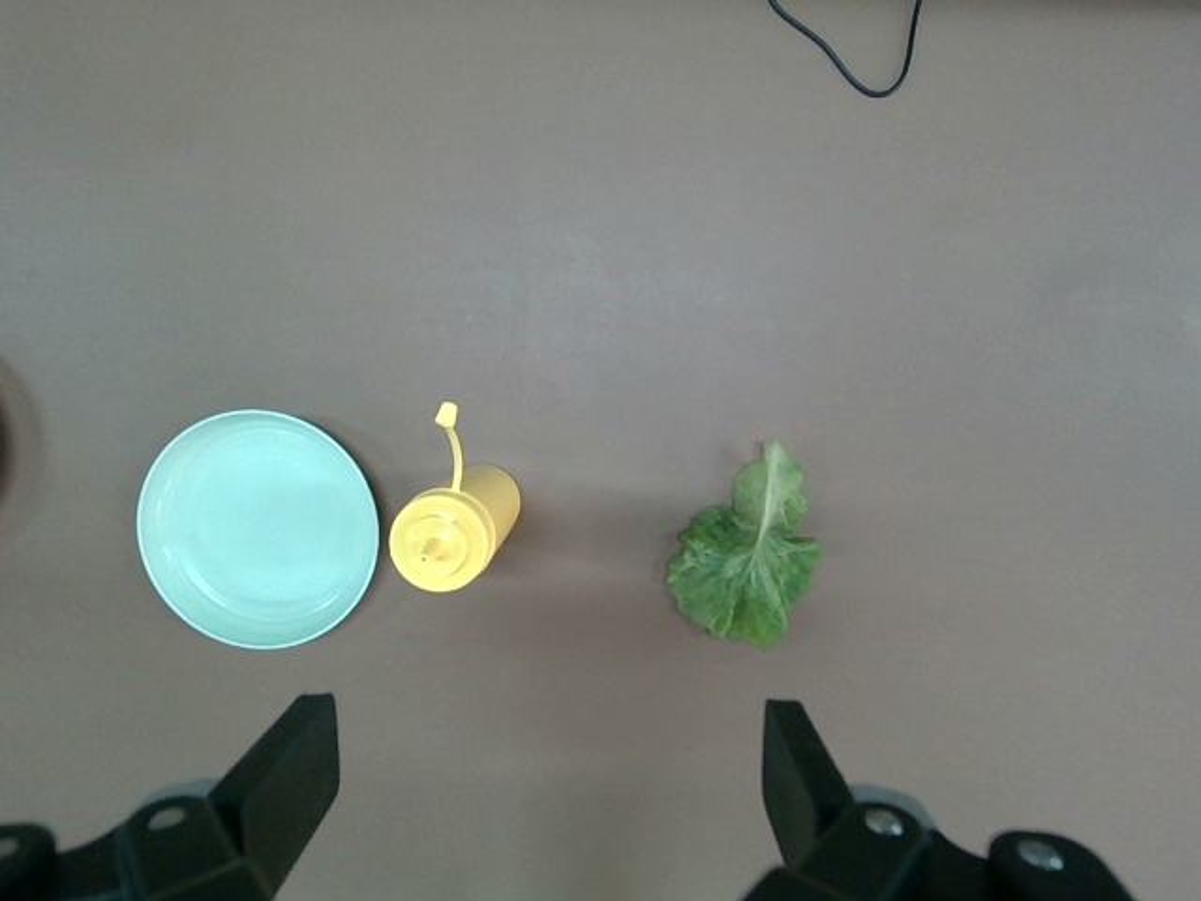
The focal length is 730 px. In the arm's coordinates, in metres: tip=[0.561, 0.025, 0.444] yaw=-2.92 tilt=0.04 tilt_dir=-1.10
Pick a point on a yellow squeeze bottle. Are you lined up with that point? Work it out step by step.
Yellow squeeze bottle: at (443, 539)
Spot straight below the gripper: (593, 486)
Error right in the picture ≈ -0.088 m
Error up in the picture ≈ -0.011 m
Picture right, in the arm's axes = (cos(yaw), sin(yaw)) = (cos(-2.92), sin(-2.92)) = (-0.976, -0.220)
Picture up, in the arm's axes = (-sin(yaw), cos(yaw)) = (0.220, -0.976)
Move = error right · picture right + error up · picture up = -0.088 · (-0.976, -0.220) + (-0.011) · (0.220, -0.976) = (0.083, 0.030) m
Goal = tip + move = (0.561, 0.025) + (0.083, 0.030) = (0.644, 0.055) m
Length of the move = √(0.083² + 0.030²) = 0.088 m
Lined up (within 0.02 m)? 0.088 ≥ 0.02, so no
